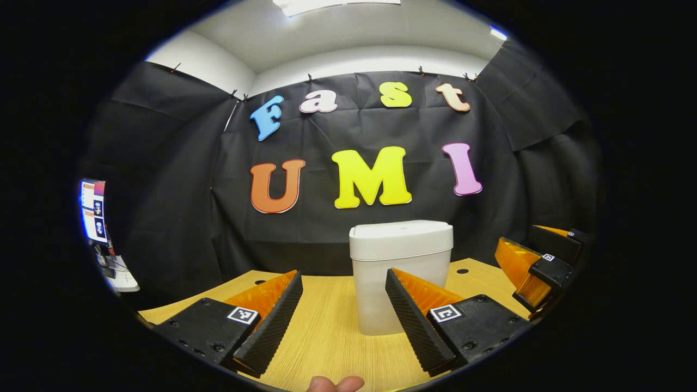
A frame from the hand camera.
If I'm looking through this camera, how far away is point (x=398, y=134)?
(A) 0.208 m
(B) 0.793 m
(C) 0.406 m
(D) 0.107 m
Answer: B
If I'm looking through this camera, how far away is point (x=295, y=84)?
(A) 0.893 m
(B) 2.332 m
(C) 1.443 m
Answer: A
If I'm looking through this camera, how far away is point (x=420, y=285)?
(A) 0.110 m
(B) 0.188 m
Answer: A
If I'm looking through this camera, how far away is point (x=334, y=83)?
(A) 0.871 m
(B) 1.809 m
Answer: A
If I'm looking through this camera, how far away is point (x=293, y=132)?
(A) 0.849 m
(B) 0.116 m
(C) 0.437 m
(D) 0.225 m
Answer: A
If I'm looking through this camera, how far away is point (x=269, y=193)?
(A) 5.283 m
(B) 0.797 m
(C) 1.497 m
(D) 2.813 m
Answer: B
